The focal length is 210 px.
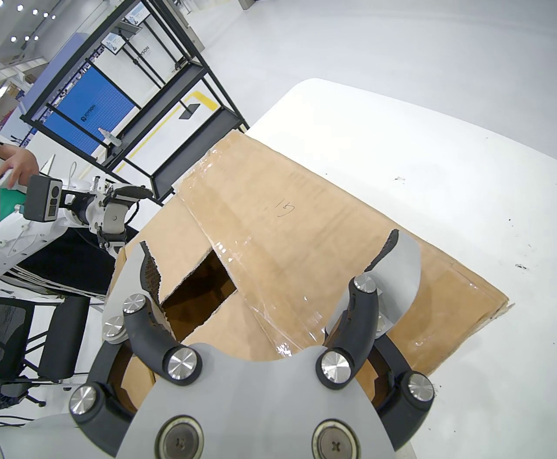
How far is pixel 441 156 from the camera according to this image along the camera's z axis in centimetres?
28.2

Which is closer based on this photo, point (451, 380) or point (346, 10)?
point (451, 380)

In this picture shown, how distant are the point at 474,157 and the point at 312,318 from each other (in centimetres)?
32.2

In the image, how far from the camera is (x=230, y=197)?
0.207m

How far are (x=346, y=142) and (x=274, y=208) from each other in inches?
10.91

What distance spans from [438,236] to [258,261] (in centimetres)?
23.5

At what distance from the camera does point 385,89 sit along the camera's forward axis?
126.3cm

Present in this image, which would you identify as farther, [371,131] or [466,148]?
[371,131]

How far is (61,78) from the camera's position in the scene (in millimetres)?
805

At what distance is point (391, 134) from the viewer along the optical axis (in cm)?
33.6

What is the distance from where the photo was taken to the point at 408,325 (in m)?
0.102

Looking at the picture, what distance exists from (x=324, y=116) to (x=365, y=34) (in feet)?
6.325

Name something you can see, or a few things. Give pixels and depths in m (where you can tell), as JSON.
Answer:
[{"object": "black rack", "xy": [173, 108]}, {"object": "box", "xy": [304, 216], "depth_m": 0.159}]

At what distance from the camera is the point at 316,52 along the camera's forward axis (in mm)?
1816

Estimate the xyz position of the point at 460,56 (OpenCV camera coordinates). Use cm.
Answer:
(115.6, -102.4, 106.3)

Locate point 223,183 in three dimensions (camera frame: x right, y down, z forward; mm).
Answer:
(-43, -46, 214)

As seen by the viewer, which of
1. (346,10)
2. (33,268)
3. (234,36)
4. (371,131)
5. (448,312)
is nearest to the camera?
(448,312)

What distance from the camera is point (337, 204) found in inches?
5.83
